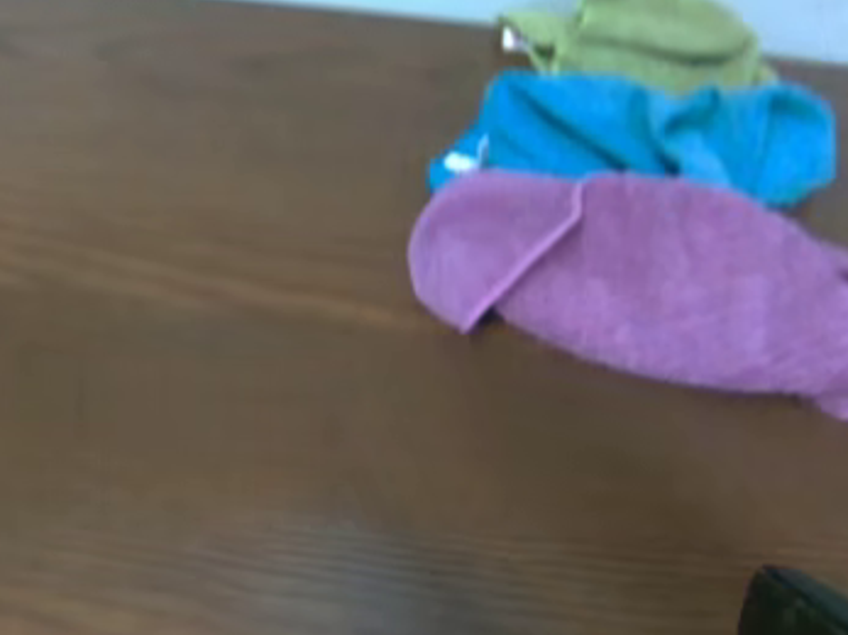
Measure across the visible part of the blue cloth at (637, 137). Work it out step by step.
True size ≈ 21.3 cm
Opposite edges: (470, 130), (833, 147)
Apparent size = √((833 − 470)² + (147 − 130)²) = 363 px
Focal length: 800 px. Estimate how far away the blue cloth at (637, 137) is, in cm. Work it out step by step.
Distance = focal length × true size ÷ apparent size = 800 × 21.3 ÷ 363 = 46.9 cm
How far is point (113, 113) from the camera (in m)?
0.52
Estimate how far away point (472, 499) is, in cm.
33.9
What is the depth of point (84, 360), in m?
0.38
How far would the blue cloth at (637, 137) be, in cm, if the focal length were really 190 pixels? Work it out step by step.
Distance = focal length × true size ÷ apparent size = 190 × 21.3 ÷ 363 = 11.1 cm
